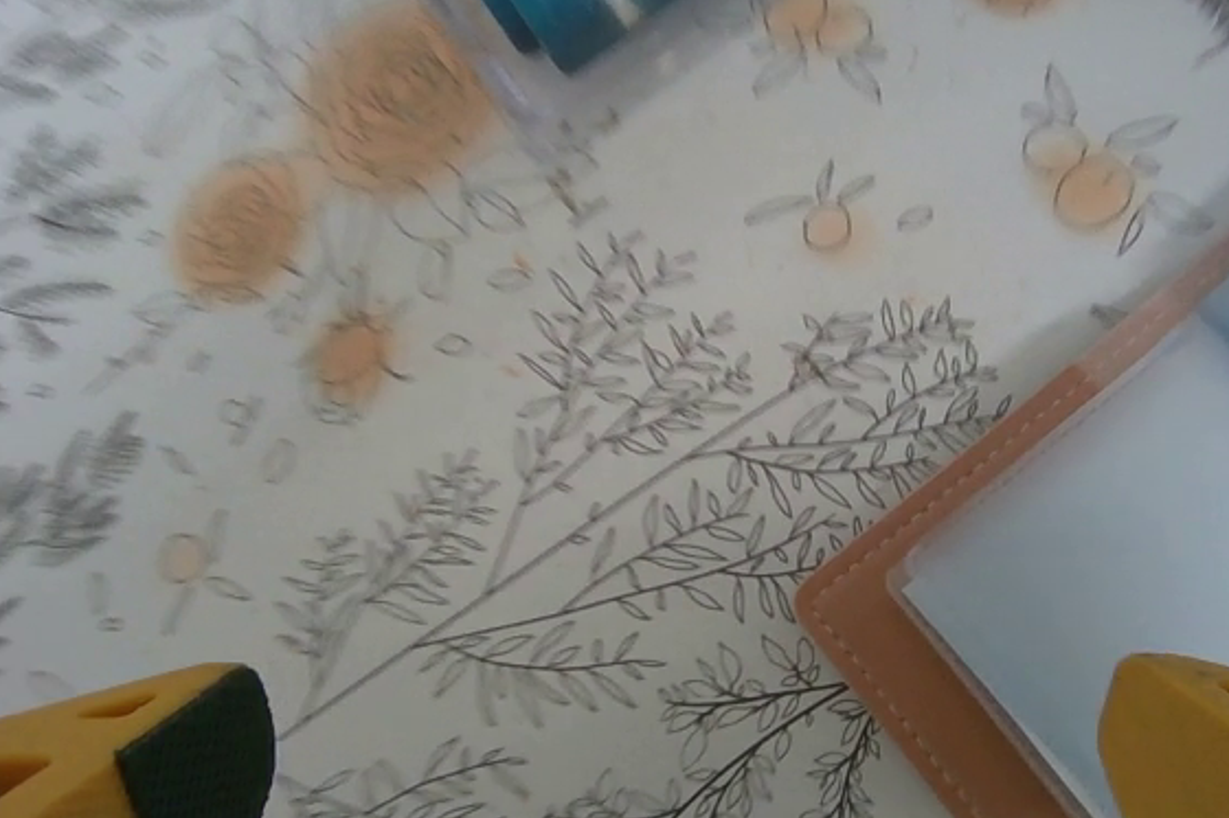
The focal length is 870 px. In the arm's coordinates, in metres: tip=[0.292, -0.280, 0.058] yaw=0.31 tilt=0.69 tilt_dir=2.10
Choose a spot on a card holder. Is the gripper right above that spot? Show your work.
Card holder: pixel (1004, 792)
Spot straight below the gripper: (734, 663)
Offset right in the image ~ 0.039 m
Offset up in the image ~ -0.019 m
Image right, in the arm's axes = (cos(yaw), sin(yaw)) = (cos(0.31), sin(0.31)) = (0.952, 0.305)
Image up, in the arm's axes = (-sin(yaw), cos(yaw)) = (-0.305, 0.952)
Move = offset right * image right + offset up * image up = 0.039 * (0.952, 0.305) + (-0.019) * (-0.305, 0.952) = (0.043, -0.006) m
New position = tip + move = (0.292, -0.280) + (0.043, -0.006) = (0.335, -0.286) m
Length of the move = sqrt(0.043**2 + (-0.006)**2) = 0.043 m
Lined up (within 0.02 m)? 0.043 >= 0.02, so no
